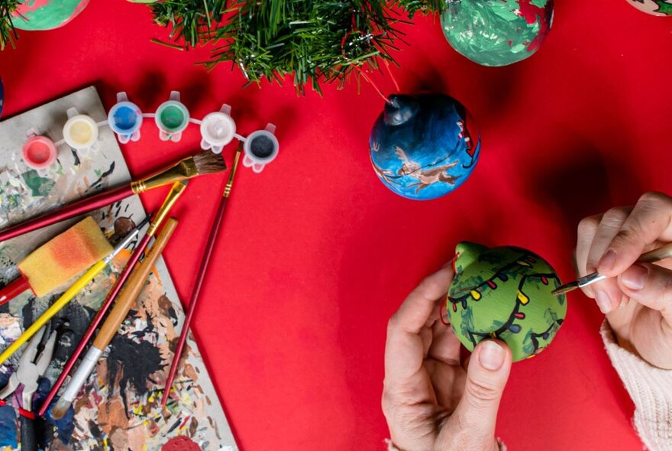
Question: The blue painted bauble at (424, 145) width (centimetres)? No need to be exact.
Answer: 7 centimetres.

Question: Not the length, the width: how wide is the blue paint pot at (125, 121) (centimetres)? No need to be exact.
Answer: 2 centimetres.

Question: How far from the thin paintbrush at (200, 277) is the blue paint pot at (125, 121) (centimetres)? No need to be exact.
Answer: 12 centimetres.

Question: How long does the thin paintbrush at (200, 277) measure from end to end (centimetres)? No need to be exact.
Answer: 18 centimetres.

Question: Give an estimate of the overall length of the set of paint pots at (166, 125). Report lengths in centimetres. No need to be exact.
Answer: 16 centimetres.

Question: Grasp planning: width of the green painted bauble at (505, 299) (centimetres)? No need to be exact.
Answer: 7 centimetres.

